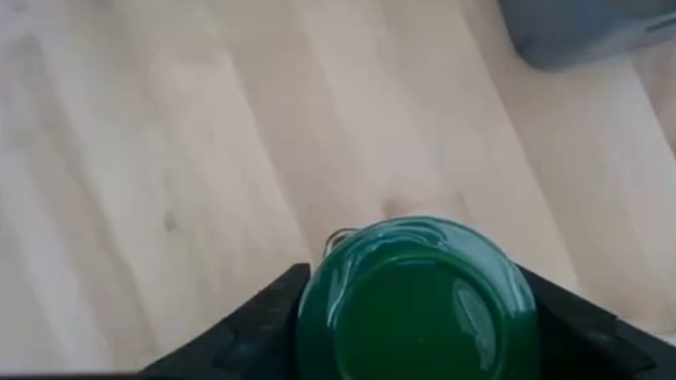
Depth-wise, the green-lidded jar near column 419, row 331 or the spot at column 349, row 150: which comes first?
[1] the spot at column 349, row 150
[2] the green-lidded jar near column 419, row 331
[2] the green-lidded jar near column 419, row 331

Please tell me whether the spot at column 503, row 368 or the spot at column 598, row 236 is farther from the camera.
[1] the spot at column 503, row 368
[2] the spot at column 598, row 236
[2] the spot at column 598, row 236

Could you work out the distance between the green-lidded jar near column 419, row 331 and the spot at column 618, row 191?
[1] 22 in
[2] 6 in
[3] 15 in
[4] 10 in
[4] 10 in

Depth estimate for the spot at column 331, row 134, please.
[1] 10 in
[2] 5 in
[1] 10 in

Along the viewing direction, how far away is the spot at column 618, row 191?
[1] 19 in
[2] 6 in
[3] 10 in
[3] 10 in

